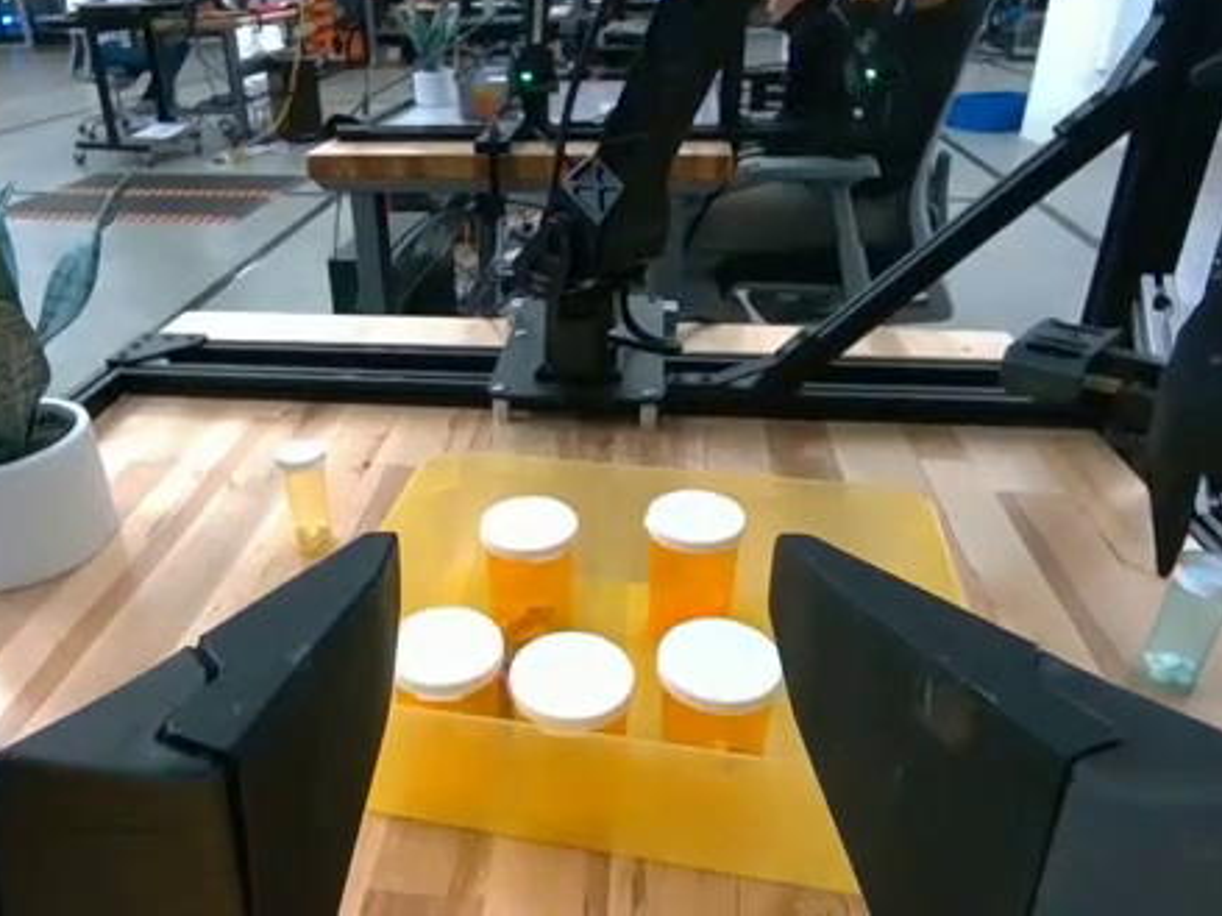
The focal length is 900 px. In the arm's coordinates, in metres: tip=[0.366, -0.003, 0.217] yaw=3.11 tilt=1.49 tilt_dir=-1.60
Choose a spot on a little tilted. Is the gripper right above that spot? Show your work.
Little tilted: at (1184, 644)
Spot straight below the gripper: below the image
Offset right in the image ≈ 0.284 m
Offset up in the image ≈ 0.238 m
Image right, in the arm's axes = (cos(yaw), sin(yaw)) = (cos(3.11), sin(3.11)) = (-1.000, 0.032)
Image up, in the arm's axes = (-sin(yaw), cos(yaw)) = (-0.032, -1.000)
Move = offset right × image right + offset up × image up = 0.284 × (-1.000, 0.032) + 0.238 × (-0.032, -1.000) = (-0.292, -0.229) m
Goal = tip + move = (0.366, -0.003) + (-0.292, -0.229) = (0.074, -0.232) m
Length of the move = √((-0.292)² + (-0.229)²) = 0.371 m
Lined up (within 0.02 m)? 0.371 ≥ 0.02, so no
